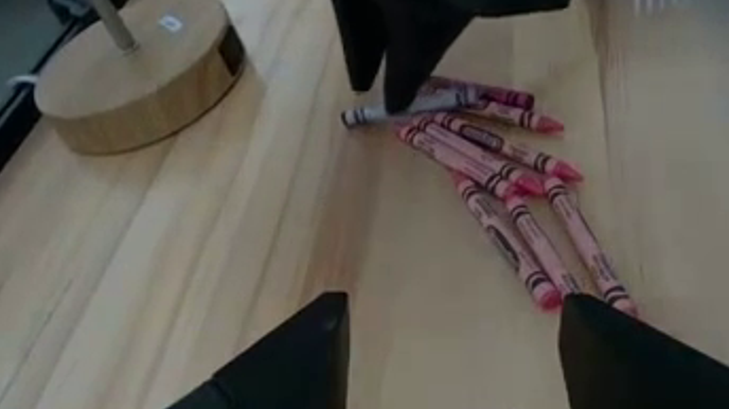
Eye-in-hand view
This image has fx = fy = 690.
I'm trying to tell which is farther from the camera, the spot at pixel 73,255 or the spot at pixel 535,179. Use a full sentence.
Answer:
Seen from the camera, of the spot at pixel 73,255 and the spot at pixel 535,179 the further one is the spot at pixel 73,255.
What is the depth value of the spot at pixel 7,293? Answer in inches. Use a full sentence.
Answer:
The spot at pixel 7,293 appears at a camera distance of 14.8 in.
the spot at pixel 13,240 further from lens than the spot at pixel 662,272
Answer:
Yep
